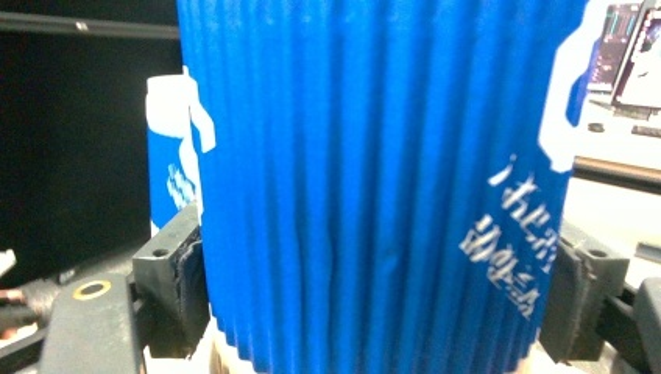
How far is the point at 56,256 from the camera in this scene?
1.194 meters

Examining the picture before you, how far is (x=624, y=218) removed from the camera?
3.679ft

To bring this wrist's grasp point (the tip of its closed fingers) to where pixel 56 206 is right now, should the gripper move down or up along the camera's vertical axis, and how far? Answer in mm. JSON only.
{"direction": "down", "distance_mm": 55}

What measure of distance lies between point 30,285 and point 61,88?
0.683 meters

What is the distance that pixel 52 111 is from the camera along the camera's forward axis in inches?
41.12

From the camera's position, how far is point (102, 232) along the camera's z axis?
50.84 inches

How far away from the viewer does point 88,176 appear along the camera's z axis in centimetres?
118.6

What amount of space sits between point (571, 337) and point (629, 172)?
1299 mm

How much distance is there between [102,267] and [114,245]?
9.1cm

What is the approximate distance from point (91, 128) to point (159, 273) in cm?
135.0

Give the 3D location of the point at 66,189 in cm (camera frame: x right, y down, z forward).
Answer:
(-89.7, 0.5, 114.6)

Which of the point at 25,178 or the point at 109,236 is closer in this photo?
the point at 25,178

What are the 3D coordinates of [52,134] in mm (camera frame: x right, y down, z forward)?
(-878, -169, 1064)

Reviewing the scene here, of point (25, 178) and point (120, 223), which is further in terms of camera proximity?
point (120, 223)

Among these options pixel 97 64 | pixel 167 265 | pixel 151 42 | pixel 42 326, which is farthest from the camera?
pixel 151 42

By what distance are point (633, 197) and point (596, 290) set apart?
4.576ft

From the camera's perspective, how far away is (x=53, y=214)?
1138mm

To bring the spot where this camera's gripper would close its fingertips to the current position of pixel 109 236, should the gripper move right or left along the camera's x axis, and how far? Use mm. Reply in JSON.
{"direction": "left", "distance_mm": 870}

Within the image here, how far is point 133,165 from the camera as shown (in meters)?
1.302

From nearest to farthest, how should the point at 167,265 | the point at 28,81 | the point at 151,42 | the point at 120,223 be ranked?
the point at 167,265 → the point at 28,81 → the point at 151,42 → the point at 120,223

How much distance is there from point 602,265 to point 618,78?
71.74 inches

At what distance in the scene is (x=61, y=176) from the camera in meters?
1.122

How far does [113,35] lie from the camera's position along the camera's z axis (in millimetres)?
1083

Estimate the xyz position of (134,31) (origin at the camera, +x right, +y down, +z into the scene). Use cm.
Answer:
(-65.5, -52.7, 113.2)

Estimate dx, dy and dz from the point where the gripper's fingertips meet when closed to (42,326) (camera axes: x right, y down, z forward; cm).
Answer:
(-32.2, 14.4, 25.6)

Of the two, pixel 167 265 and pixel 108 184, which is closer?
pixel 167 265

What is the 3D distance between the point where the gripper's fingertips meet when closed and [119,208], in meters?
1.460
